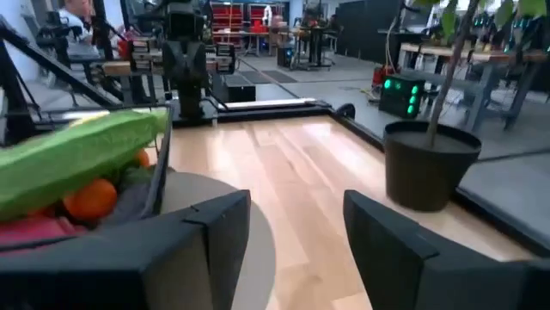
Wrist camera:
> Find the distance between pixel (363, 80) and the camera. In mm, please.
4425 mm
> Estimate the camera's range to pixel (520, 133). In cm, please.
337.2 cm
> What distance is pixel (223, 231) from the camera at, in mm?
75 mm
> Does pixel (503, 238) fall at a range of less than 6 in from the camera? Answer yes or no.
no
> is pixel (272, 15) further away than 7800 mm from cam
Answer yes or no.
no
